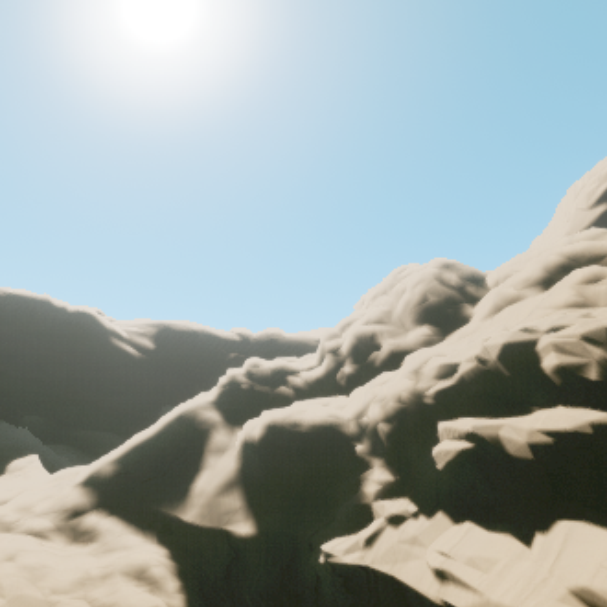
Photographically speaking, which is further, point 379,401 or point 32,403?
point 32,403

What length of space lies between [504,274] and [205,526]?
17.9m

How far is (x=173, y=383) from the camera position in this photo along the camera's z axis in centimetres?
5407

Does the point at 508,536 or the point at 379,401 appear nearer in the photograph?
the point at 508,536

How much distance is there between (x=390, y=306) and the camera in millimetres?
33999

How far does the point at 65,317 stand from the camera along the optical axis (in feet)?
160

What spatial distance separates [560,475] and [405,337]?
1472 cm

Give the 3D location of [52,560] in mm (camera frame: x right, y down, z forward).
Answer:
(-9797, 9964, 21975)

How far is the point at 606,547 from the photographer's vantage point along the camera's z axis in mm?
12914

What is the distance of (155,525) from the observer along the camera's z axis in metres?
25.7

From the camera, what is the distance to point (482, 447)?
17.5 meters

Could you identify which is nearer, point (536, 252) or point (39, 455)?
point (536, 252)

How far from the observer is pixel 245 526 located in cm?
2347

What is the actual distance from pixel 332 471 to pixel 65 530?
11.9 metres

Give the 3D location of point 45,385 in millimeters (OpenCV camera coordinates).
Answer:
(-21909, 6950, 47588)

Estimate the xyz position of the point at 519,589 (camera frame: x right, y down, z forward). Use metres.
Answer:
(4.57, 6.19, 13.32)

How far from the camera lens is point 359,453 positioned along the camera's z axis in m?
23.6

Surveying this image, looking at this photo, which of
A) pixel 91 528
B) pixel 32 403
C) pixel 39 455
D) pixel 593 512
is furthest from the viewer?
pixel 32 403

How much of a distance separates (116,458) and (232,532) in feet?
28.5

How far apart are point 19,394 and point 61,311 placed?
7633 mm

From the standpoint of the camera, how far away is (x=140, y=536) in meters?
24.5

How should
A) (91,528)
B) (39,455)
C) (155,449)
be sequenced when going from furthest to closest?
(39,455) > (155,449) > (91,528)

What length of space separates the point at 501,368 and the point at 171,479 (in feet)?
55.0
